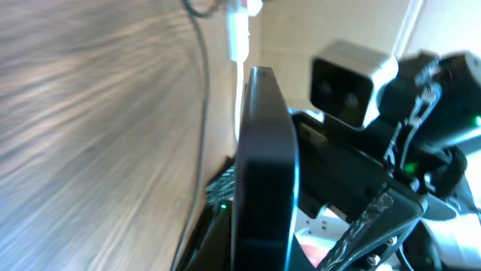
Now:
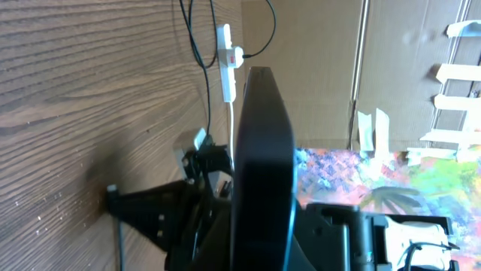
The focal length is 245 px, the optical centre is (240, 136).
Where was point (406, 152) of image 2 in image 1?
hidden
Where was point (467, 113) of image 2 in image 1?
out of view
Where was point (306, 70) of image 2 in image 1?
[340, 16]
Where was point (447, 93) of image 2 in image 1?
out of view
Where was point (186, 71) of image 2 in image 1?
[167, 27]
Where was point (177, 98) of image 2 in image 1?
[152, 76]
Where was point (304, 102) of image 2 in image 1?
hidden
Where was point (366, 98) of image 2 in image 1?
hidden
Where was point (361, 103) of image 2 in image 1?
hidden
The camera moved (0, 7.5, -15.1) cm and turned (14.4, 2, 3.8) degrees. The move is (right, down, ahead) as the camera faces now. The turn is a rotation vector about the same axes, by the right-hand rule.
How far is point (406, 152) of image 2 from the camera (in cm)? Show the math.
In image 1: hidden, so can't triangulate
Depth ≈ 102.3 cm
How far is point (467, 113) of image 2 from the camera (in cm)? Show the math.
In image 1: out of view, so can't triangulate
Depth ≈ 92.4 cm
